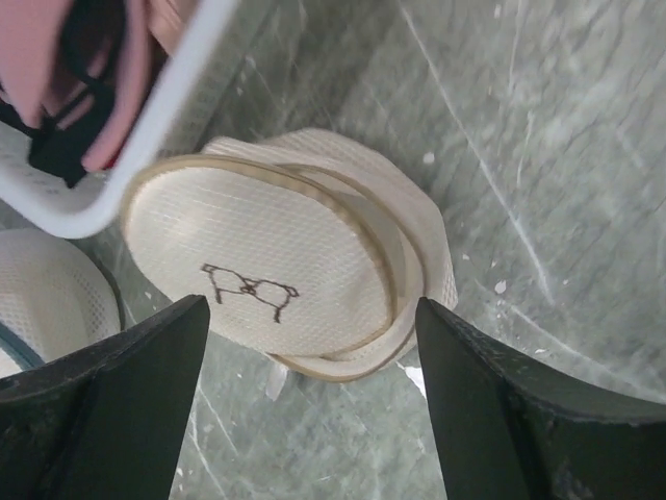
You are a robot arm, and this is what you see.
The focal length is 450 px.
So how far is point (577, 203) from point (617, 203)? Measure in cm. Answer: Best guess: 2.2 centimeters.
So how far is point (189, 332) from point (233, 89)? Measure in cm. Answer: Best guess: 24.2 centimeters.
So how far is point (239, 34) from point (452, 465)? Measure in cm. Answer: Best guess: 28.8 centimeters.
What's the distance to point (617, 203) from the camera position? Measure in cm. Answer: 26.7 centimeters.
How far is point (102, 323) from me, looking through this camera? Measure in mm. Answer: Its depth is about 339 millimeters.
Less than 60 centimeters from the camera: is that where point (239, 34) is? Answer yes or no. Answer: Yes.
